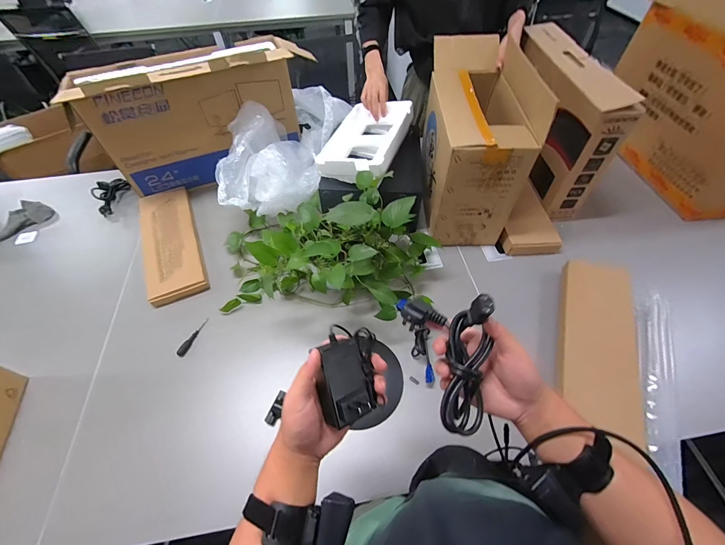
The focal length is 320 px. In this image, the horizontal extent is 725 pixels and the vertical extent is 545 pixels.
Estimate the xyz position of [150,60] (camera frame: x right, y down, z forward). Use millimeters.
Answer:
(-625, -625, 940)

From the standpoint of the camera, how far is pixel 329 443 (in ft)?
1.201

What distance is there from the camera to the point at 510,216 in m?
0.939

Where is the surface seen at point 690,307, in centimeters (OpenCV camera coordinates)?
(100.7, 10.8, 97.8)

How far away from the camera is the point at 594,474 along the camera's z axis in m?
0.342

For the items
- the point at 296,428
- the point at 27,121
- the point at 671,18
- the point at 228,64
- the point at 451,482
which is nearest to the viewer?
the point at 296,428

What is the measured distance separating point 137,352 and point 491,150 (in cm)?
96.4

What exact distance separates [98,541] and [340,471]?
0.474 m

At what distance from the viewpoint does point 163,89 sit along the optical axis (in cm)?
92.8

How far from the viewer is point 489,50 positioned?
940 millimetres

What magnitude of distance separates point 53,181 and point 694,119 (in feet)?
7.167

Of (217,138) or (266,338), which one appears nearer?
(266,338)

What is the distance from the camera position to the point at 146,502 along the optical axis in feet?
2.187

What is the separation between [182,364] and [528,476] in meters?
0.775

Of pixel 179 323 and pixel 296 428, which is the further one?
pixel 179 323

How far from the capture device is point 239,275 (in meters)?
0.940

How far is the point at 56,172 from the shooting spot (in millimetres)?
1757

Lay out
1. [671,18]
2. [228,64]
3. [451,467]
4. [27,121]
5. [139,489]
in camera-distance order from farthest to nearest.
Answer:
[27,121] > [671,18] > [228,64] > [139,489] > [451,467]

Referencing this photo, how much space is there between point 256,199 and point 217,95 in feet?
1.160

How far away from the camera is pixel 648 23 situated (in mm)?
1060

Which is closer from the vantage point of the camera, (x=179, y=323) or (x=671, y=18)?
(x=179, y=323)

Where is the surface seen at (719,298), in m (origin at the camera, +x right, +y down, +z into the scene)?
(1.009, 0.072, 0.899)

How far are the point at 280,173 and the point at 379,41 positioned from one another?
0.572 meters
